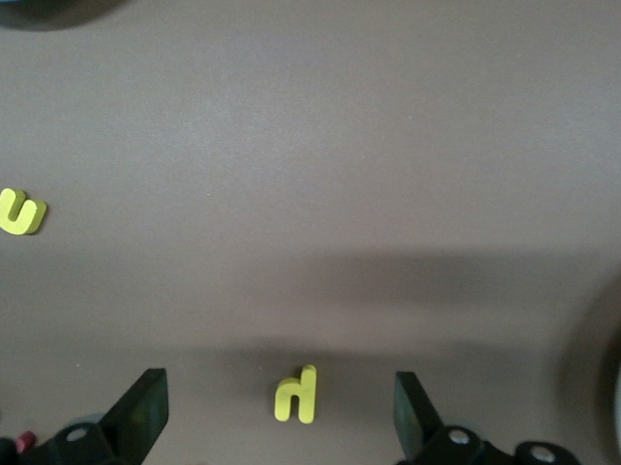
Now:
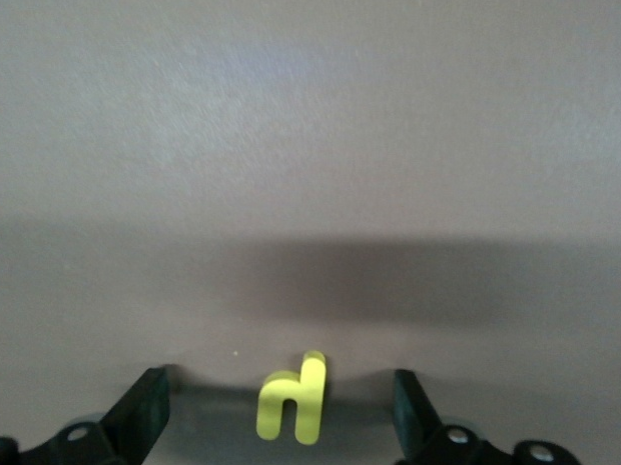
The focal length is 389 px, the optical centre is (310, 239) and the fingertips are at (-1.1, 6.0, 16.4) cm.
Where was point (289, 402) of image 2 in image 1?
[294, 397]
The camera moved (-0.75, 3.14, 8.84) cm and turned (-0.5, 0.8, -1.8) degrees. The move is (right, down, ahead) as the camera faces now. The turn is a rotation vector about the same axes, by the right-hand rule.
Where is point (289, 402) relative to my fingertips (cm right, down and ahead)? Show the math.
Match in image 1: (294, 397)
Lens distortion: small
With the camera's turn undone = (294, 397) rotated by (0.5, -0.8, 1.8) degrees = (284, 393)
Shift in y = 393 - 402 = -9 px, too small to triangulate
Estimated depth ≈ 14.8 cm
Right of the camera = (x - centre x) · depth / focal length = (289 - 310) · 14.8 / 389 = -0.8 cm
Down from the camera = (y - centre y) · depth / focal length = (402 - 239) · 14.8 / 389 = 6.2 cm
Offset = (right, down, depth) - fingertips = (-0.8, 6.2, 14.8) - (-1.1, 6.0, 16.4) = (0.3, 0.2, -1.6) cm
If I closed now, would that point be between the fingertips? yes
